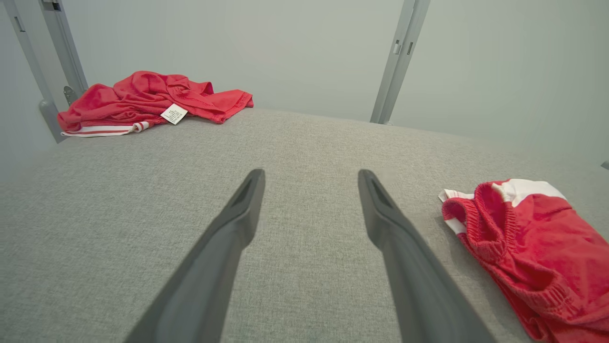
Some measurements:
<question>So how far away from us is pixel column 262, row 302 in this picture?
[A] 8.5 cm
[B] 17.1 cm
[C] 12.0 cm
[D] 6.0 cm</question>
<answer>B</answer>
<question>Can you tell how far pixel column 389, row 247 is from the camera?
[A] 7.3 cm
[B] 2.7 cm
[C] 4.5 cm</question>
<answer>A</answer>
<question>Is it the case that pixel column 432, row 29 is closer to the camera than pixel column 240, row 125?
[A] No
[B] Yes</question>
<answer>A</answer>
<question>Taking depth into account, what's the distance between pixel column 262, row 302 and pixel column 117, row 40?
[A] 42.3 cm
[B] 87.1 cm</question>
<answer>B</answer>
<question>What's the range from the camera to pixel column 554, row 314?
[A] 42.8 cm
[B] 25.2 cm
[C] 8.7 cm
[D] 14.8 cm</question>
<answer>D</answer>
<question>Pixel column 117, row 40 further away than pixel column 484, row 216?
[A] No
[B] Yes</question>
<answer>B</answer>
